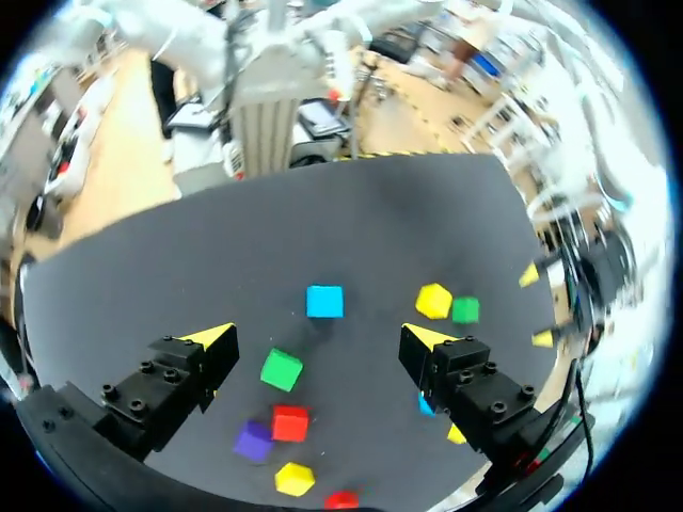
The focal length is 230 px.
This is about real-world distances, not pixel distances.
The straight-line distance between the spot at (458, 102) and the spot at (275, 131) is 288 cm.
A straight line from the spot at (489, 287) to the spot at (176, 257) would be 46 cm long.
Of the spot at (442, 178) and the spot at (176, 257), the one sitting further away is the spot at (442, 178).
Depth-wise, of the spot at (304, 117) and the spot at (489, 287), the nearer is the spot at (489, 287).
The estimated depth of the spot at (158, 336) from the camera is 18 cm.
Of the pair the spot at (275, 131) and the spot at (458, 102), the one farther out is the spot at (458, 102).
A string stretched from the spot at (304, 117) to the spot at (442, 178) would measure 69 cm.
